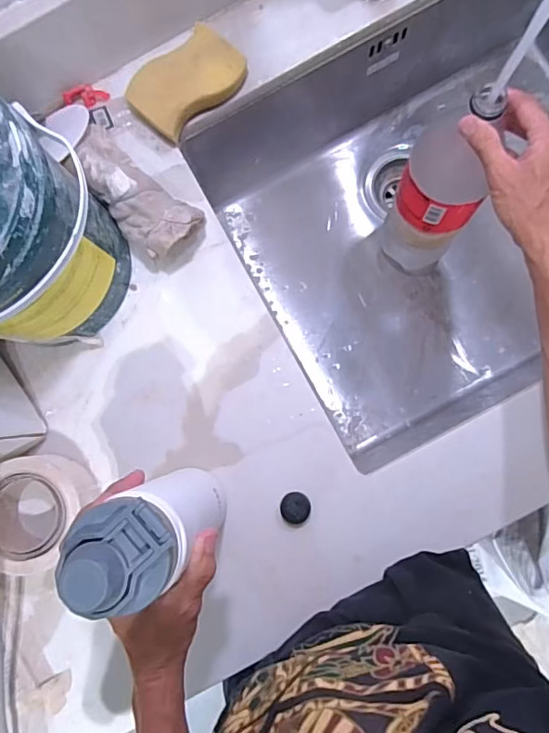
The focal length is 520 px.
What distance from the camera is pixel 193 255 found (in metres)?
0.539

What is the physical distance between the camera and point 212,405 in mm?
522

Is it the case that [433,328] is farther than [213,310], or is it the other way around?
[433,328]

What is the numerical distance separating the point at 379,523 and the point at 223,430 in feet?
0.585

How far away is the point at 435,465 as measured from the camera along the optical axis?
0.503 m

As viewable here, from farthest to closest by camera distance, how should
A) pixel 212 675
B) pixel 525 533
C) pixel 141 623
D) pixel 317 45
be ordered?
pixel 525 533
pixel 317 45
pixel 212 675
pixel 141 623

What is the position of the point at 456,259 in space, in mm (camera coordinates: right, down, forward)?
(264, -155, 746)

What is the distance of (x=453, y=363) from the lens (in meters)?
0.727

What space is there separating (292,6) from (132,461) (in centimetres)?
51.6

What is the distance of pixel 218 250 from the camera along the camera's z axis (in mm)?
539

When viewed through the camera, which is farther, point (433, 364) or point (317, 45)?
point (433, 364)

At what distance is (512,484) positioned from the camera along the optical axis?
0.493 m

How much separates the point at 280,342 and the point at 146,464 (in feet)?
0.597

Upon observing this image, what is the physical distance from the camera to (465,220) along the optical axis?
564 mm

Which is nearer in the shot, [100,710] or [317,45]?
[100,710]

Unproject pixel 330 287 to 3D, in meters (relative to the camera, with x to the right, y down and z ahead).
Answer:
(0.081, -0.114, 0.744)

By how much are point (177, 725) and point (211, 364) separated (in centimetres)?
30.3

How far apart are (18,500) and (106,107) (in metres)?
0.425

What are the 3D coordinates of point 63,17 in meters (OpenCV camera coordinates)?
(-0.196, -0.324, 0.479)

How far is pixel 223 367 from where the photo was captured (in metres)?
0.525

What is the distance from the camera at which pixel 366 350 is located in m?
0.738

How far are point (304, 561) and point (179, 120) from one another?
0.463m

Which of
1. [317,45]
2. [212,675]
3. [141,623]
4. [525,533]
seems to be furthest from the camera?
[525,533]
